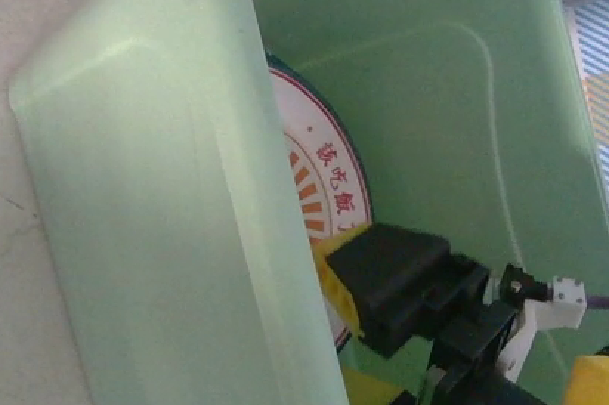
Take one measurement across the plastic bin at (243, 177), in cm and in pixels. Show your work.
True span ≈ 28.6 cm
Edges: (47, 230), (579, 87)
Span in pixels = √((579 − 47)² + (230 − 87)²) = 551 px
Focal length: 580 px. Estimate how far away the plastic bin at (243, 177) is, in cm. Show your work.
Depth = focal length × true span / span in pixels = 580 × 28.6 / 551 = 30.1 cm
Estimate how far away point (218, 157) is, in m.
0.163
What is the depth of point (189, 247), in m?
0.187
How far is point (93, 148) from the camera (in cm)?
23.0
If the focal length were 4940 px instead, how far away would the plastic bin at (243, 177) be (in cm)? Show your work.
Depth = focal length × true span / span in pixels = 4940 × 28.6 / 551 = 256.4 cm
